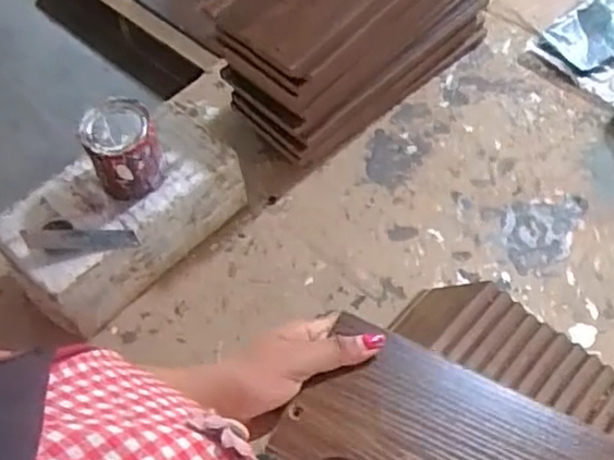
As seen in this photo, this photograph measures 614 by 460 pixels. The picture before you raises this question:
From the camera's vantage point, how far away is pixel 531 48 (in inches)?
35.33

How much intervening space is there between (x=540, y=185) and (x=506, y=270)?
12.3 cm

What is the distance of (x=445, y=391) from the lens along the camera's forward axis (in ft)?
1.552

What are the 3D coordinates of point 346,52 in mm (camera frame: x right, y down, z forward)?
(38, -172, 683)

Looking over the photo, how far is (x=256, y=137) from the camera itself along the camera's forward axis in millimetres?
809

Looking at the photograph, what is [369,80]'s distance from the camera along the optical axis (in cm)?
78.0

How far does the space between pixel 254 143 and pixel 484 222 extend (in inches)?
10.82

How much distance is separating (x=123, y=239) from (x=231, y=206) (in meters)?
0.142

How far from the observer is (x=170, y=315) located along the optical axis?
0.717 meters

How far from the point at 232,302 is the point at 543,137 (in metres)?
0.420

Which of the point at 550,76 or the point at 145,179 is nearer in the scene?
the point at 145,179

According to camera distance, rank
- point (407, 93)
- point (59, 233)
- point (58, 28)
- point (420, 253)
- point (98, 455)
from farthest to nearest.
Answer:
point (58, 28), point (407, 93), point (420, 253), point (59, 233), point (98, 455)

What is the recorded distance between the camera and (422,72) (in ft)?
2.830

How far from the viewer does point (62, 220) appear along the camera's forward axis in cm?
66.4

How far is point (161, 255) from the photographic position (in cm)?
71.3

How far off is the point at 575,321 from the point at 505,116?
0.277 meters

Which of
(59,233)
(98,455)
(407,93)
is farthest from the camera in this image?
(407,93)

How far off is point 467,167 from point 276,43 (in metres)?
0.280

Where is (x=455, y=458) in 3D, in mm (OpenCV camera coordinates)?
(95, 147, 452)

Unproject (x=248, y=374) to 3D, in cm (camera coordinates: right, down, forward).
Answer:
(-3.9, 9.5, 46.7)

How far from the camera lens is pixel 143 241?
26.42 inches

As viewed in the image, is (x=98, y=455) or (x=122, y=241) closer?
(x=98, y=455)

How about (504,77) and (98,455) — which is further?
(504,77)
